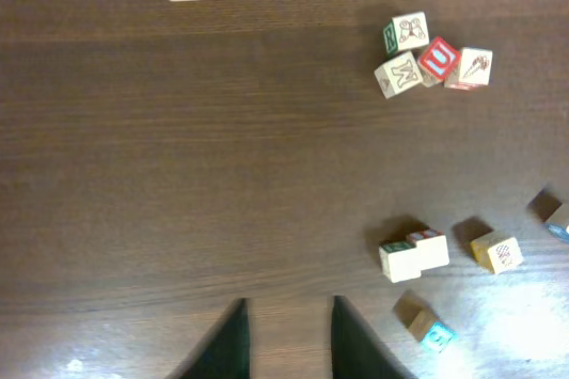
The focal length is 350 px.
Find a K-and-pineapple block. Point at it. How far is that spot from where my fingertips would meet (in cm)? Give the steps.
Where the fingertips would meet: pixel (289, 315), depth ≈ 9.5 cm
K-and-pineapple block: pixel (405, 32), depth ≈ 31.7 cm
Ahead = object depth − fingertip depth = 31.7 − 9.5 = 22.2 cm
Right of the fingertips ≈ 10.4 cm
Down from the fingertips ≈ -18.1 cm
Straight-line distance = √(ahead² + right² + down²) = √(22.2² + 10.4² + (-18.1)²) = 30.5 cm
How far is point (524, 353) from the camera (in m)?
0.40
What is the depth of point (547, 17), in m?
0.36
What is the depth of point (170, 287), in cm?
35.8
